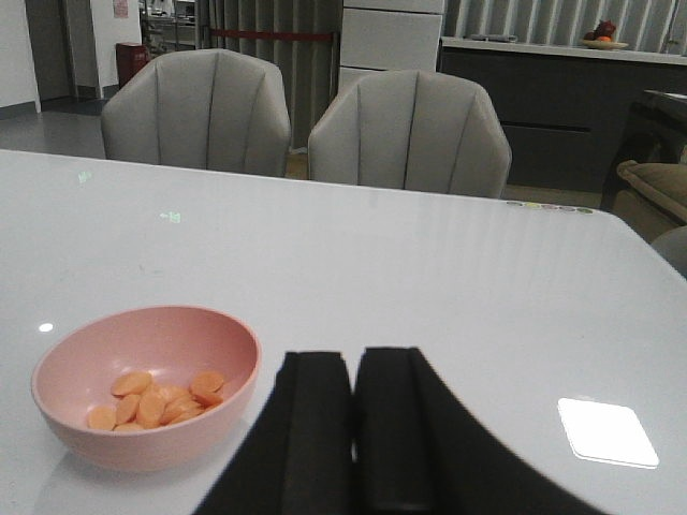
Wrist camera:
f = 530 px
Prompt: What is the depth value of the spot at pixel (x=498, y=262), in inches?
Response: 25.5

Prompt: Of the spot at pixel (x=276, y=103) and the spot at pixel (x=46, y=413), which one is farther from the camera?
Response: spot at pixel (x=276, y=103)

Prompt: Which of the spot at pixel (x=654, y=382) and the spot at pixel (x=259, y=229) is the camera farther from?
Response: spot at pixel (x=259, y=229)

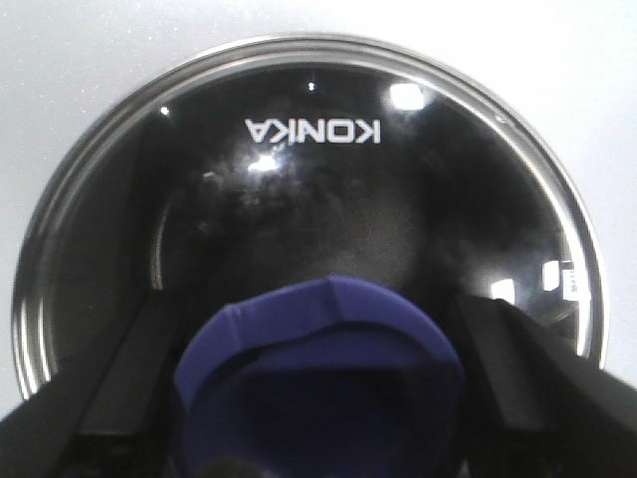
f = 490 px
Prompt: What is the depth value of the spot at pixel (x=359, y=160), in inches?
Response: 5.4

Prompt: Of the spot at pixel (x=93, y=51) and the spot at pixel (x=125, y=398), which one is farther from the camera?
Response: spot at pixel (x=93, y=51)

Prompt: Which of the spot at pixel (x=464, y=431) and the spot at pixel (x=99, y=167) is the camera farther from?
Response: spot at pixel (x=99, y=167)

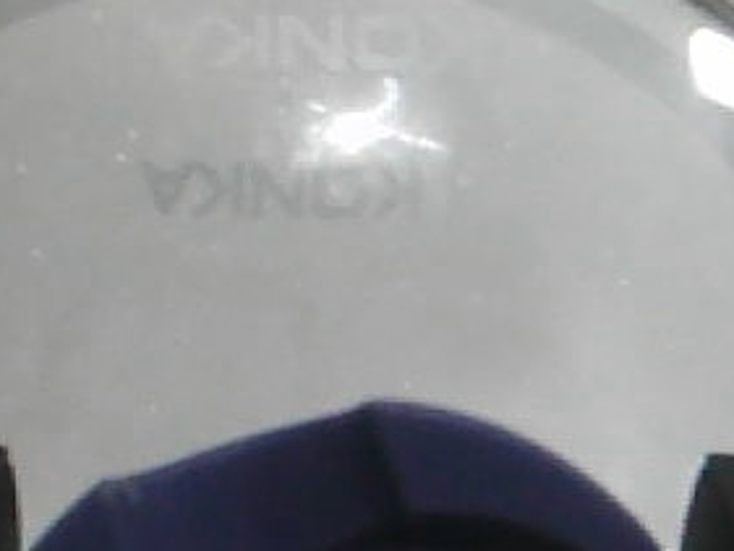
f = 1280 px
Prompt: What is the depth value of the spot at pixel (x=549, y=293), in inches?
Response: 6.5

